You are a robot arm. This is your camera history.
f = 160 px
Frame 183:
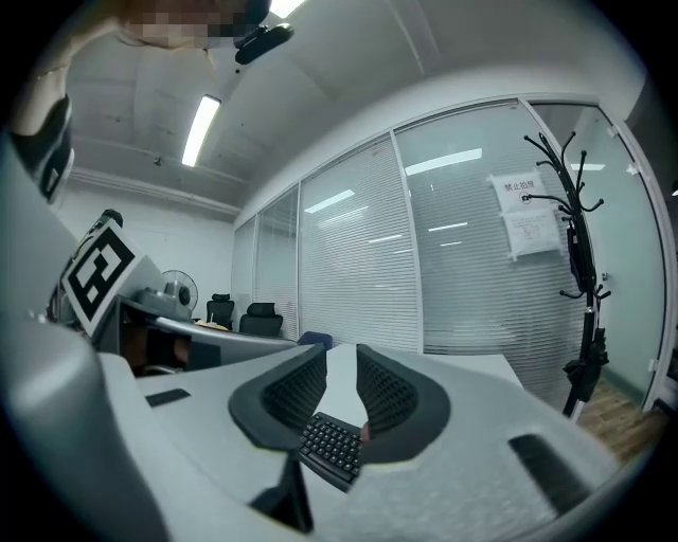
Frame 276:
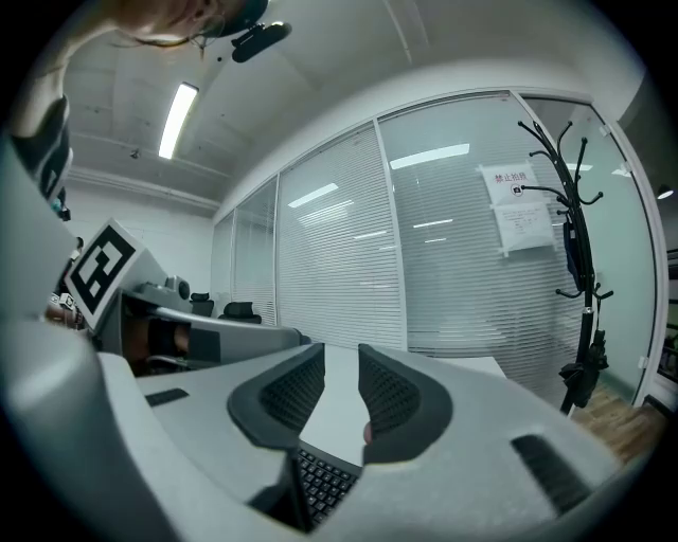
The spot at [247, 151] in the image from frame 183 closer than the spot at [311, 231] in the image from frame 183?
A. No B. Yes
A
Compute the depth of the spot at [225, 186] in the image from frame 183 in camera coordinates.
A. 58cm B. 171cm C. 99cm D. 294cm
D
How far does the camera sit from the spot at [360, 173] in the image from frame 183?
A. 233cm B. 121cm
B
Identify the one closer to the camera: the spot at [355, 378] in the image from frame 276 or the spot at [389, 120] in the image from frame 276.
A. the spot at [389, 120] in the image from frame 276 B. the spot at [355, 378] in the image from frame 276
B
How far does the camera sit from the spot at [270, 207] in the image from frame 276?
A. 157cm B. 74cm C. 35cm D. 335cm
A
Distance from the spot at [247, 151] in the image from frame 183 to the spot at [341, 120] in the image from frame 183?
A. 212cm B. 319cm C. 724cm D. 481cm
A
